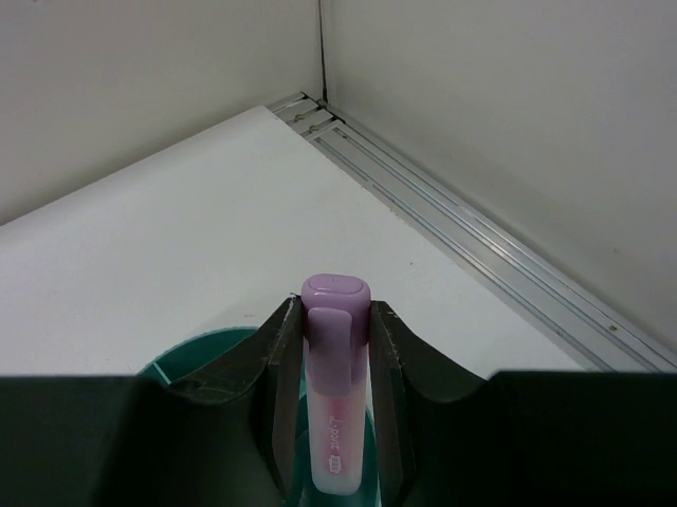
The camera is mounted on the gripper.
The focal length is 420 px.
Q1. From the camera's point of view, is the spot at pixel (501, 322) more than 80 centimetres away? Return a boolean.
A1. false

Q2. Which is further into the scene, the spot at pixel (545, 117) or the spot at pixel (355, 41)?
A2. the spot at pixel (355, 41)

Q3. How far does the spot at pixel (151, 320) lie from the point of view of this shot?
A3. 35.0 centimetres

